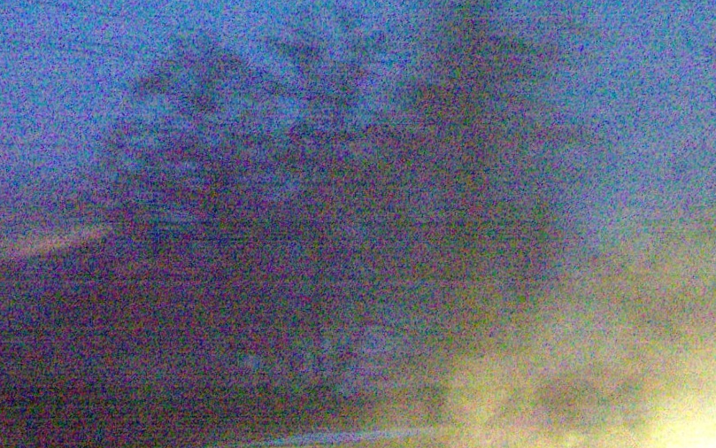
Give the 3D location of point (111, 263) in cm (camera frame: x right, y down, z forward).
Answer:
(-1067, 164, 3746)

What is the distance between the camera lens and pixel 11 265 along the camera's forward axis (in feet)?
151

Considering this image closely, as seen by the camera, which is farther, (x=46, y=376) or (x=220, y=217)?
(x=220, y=217)

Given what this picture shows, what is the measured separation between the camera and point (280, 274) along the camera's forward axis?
126 ft

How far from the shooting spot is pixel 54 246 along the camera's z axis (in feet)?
129

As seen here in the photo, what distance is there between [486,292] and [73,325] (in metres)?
25.2

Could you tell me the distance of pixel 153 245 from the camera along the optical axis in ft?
127

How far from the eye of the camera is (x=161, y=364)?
30.9 meters

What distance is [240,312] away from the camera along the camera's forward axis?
4032 centimetres

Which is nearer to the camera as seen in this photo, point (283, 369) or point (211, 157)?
point (211, 157)

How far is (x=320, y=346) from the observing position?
171 feet

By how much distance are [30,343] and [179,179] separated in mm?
12503

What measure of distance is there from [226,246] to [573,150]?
1173 inches

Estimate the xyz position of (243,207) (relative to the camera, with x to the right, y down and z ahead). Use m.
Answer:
(-4.97, -0.67, 37.84)

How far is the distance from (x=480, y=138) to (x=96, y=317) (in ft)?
84.4

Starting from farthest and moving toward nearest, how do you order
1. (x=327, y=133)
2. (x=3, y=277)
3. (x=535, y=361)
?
1. (x=3, y=277)
2. (x=535, y=361)
3. (x=327, y=133)

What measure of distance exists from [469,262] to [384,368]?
5.95ft

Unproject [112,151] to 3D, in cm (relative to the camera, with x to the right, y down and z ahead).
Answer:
(-1251, -350, 4470)

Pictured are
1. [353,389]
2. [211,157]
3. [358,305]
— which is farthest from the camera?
[358,305]

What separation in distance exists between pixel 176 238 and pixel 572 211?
1160 inches

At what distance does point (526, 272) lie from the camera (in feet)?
66.3

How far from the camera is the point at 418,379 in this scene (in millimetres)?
11831

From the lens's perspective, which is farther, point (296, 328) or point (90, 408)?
point (296, 328)
